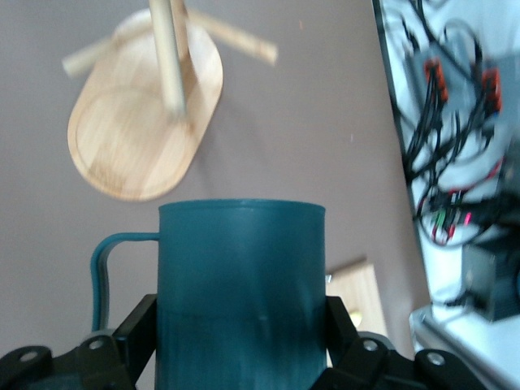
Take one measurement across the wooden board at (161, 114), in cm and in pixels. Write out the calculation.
Physical size ≈ 13.6 cm
Edges: (87, 80), (203, 134)
Size in the image = sqrt((203 - 87)^2 + (134 - 80)^2) = 128 px
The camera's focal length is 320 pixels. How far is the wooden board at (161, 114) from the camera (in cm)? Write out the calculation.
Distance = focal length * physical size / size in the image = 320 * 13.6 / 128 = 34.0 cm
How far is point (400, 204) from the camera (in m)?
0.46
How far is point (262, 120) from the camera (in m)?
0.40
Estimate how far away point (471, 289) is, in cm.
51.3
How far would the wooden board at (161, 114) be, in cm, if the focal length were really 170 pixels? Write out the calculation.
Distance = focal length * physical size / size in the image = 170 * 13.6 / 128 = 18.1 cm
